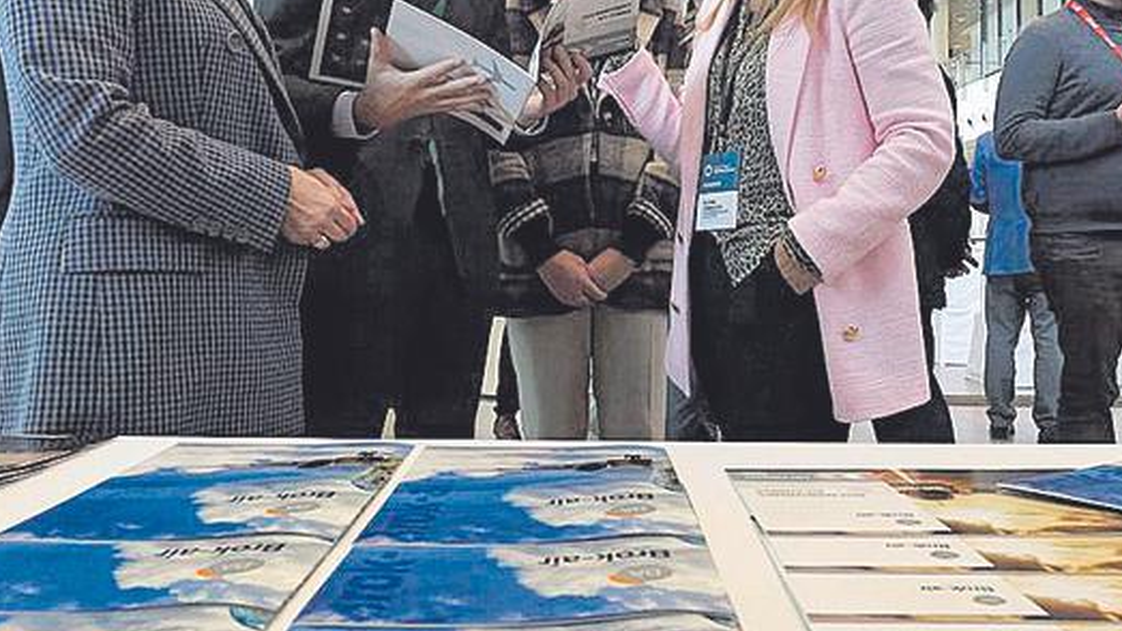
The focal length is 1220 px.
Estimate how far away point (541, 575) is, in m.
0.573
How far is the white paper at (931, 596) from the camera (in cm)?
56.2
